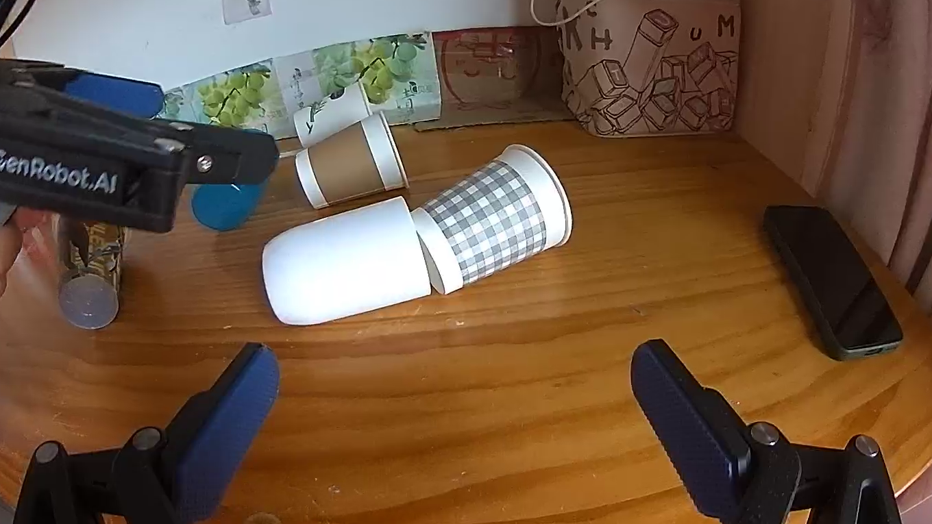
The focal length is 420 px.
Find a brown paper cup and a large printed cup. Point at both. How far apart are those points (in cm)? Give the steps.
Brown paper cup: at (353, 163), depth ≈ 32.8 cm
Large printed cup: at (509, 212), depth ≈ 23.4 cm
Difference across the image ≈ 11.9 cm
Depth difference = 32.8 - 23.4 = 9.4 cm
Total distance = √(difference across the image² + depth difference²) = √(11.9² + 9.4²) = 15.2 cm
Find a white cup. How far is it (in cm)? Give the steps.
Position in the image: (353, 262)
Edge pixels: (328, 217), (356, 314)
Apparent size = √((356 - 328)² + (314 - 217)²) = 101 px
True size ≈ 5.8 cm
Distance from the camera = focal length · true size / apparent size = 420 · 5.8 / 101 = 24.1 cm
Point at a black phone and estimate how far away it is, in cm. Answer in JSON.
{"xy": [806, 244], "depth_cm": 23.0}
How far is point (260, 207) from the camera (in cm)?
37.3
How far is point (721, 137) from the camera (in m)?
0.405
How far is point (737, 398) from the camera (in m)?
0.166
